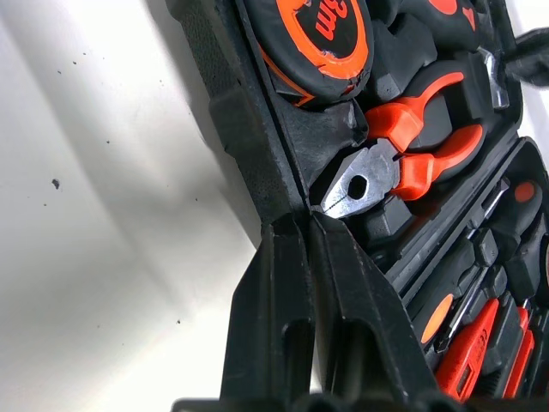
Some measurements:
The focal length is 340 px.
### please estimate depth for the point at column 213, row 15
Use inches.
4

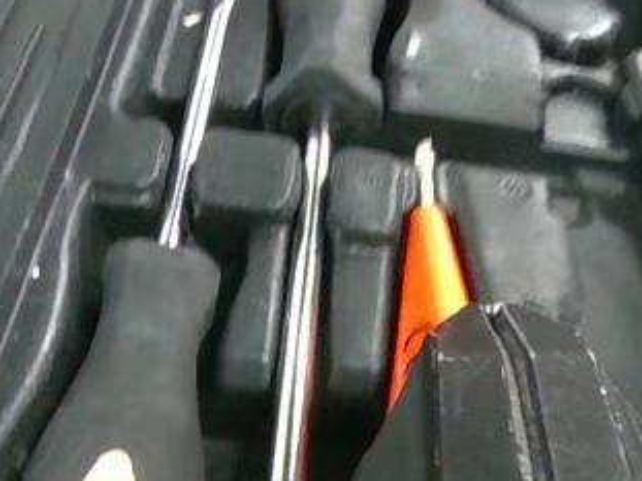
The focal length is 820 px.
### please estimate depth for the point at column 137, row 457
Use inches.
4

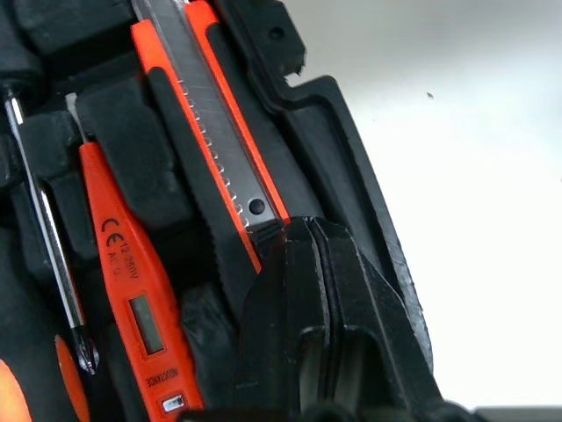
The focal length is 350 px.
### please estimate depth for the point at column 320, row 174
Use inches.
4

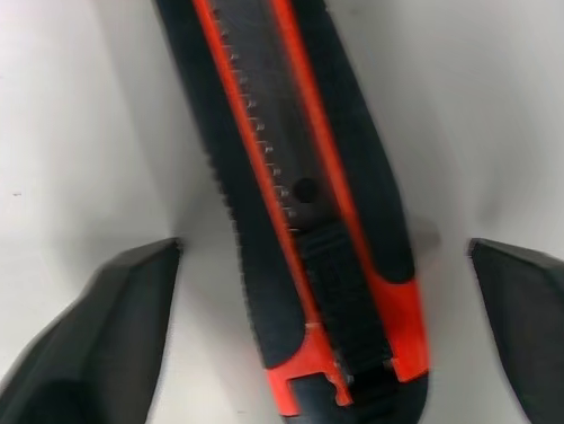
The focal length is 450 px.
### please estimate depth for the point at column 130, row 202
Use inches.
4

